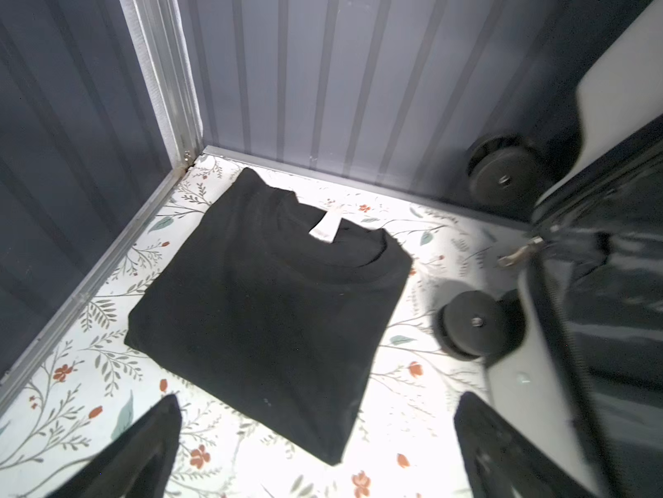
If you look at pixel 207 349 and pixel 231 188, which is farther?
pixel 231 188

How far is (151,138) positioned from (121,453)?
1.364 ft

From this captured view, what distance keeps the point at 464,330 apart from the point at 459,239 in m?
0.17

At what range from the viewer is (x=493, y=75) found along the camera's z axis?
0.34 m

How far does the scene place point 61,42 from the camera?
0.23 m

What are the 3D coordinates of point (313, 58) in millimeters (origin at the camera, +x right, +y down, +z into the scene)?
(-24, -225, 352)

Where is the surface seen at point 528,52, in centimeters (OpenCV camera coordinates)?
(21.5, -20.2, 31.8)

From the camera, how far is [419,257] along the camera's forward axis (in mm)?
373

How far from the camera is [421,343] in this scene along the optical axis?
0.993 ft

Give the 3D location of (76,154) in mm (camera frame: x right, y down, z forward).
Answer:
(-261, -90, 271)

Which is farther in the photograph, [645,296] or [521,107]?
[521,107]

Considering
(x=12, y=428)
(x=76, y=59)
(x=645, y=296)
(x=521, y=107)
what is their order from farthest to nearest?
(x=521, y=107) > (x=645, y=296) > (x=76, y=59) > (x=12, y=428)

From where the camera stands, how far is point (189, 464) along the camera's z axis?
8.28 inches

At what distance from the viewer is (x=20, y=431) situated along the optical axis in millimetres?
201

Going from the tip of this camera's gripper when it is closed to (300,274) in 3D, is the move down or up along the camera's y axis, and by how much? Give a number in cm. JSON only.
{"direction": "up", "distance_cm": 2.5}

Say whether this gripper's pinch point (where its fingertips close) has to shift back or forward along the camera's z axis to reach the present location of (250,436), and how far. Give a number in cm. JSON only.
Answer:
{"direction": "forward", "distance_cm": 13.6}

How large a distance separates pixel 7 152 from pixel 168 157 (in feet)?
0.72

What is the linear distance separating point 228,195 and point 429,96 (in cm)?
28.2

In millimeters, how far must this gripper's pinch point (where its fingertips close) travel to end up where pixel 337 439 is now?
162

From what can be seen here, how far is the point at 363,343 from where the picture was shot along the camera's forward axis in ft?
0.90

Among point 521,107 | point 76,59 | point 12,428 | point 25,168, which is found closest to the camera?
point 12,428

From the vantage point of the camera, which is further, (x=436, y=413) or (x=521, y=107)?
(x=521, y=107)

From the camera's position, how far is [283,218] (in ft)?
1.13

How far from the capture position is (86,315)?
10.21 inches

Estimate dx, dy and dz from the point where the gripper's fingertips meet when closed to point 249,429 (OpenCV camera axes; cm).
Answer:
(-6.4, 9.2, 13.8)

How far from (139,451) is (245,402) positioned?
0.582ft

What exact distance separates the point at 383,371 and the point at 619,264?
0.768 feet
